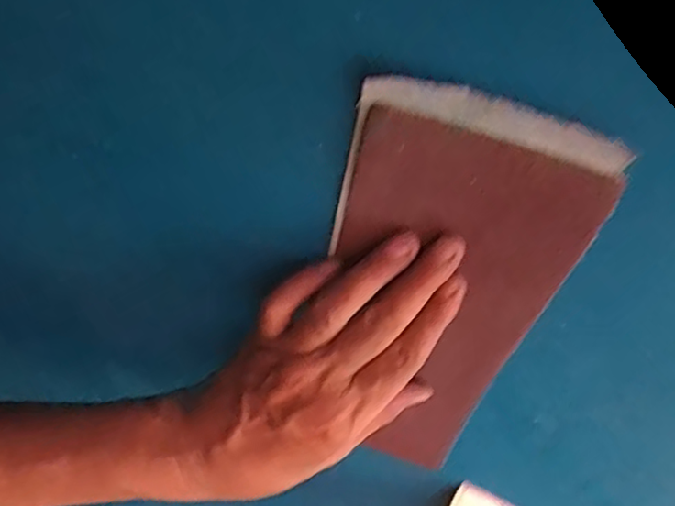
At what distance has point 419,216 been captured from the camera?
271 mm

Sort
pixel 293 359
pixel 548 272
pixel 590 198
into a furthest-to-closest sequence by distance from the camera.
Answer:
pixel 293 359 → pixel 548 272 → pixel 590 198

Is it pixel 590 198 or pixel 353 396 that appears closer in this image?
pixel 590 198

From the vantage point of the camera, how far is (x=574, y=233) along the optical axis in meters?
0.25

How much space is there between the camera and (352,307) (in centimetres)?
28.6

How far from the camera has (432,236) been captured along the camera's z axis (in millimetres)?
275

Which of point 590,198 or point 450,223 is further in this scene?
point 450,223

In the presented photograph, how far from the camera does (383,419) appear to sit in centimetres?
34.0

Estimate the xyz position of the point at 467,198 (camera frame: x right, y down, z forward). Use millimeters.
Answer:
(54, -23, 258)

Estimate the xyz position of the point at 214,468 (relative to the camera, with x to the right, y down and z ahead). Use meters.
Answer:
(-0.061, 0.107, 0.308)

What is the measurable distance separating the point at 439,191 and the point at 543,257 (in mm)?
53

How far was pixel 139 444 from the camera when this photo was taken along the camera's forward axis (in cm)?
31.4

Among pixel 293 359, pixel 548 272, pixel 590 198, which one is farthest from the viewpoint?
pixel 293 359

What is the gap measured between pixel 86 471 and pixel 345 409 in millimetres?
135

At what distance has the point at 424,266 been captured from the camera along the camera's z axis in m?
0.28

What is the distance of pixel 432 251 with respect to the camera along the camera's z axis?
0.903 feet

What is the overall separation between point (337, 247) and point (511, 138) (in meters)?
0.10

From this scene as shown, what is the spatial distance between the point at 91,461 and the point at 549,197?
0.821 feet

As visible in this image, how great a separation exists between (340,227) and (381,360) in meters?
0.07

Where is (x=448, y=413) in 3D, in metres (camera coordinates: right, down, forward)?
(0.064, 0.094, 0.361)

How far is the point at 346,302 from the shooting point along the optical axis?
28.5cm

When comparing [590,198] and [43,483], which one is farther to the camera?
[43,483]

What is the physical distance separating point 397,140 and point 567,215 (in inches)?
2.90
